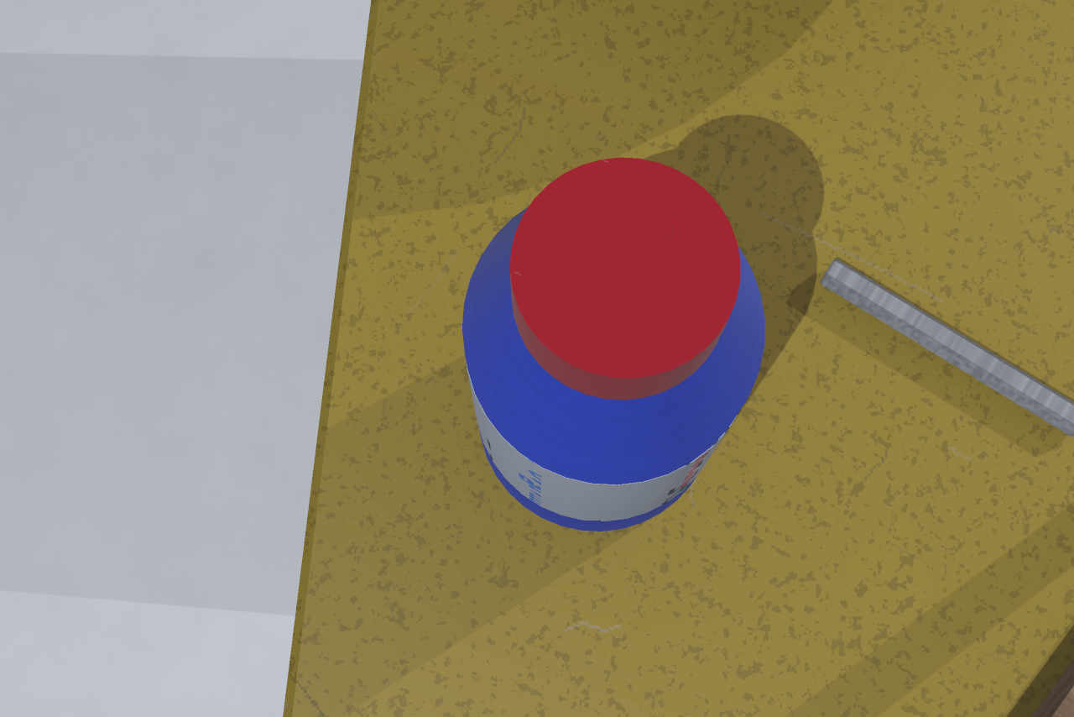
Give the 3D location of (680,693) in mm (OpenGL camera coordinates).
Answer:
(26, -61, -270)

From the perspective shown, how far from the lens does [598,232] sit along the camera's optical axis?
0.19 metres

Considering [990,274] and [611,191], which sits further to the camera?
[990,274]

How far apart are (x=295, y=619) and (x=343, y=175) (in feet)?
2.98

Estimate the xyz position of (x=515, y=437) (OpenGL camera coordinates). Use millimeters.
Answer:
(-3, -11, -214)

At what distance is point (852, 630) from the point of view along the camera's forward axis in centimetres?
27.2

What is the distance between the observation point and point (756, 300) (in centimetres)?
21.7

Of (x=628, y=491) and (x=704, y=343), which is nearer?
(x=704, y=343)

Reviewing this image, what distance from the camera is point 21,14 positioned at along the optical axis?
1188 millimetres

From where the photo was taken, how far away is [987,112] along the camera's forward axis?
0.975 feet

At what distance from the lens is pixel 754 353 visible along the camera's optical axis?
21.5 centimetres

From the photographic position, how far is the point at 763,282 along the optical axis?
11.36 inches

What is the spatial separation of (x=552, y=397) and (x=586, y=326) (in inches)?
0.74

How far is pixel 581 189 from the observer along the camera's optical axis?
0.19m

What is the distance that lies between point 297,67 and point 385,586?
3.144 ft

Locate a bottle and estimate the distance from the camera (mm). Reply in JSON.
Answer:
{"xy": [610, 342], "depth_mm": 188}

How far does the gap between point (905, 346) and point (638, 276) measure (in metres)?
0.11

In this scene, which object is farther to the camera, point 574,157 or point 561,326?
point 574,157
